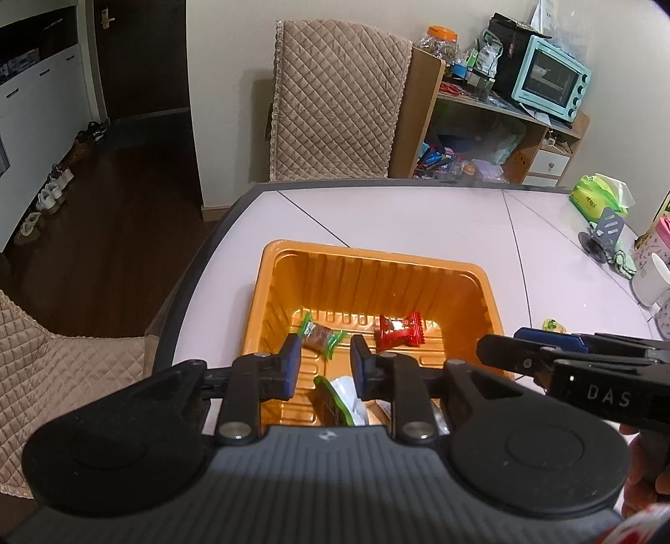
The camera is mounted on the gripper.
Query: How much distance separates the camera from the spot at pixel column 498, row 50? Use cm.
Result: about 85.2 centimetres
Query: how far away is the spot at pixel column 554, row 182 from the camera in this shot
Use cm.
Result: about 116.7 centimetres
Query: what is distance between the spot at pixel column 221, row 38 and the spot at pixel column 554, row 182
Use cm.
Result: about 155.1 centimetres
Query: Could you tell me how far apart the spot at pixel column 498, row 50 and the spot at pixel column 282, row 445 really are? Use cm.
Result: about 135.2 centimetres
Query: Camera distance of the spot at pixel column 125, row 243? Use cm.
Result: about 127.6 centimetres
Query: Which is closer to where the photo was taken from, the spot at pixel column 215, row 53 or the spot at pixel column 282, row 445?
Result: the spot at pixel column 282, row 445
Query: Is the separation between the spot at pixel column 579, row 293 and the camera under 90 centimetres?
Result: yes
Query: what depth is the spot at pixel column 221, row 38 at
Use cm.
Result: about 84.3 centimetres
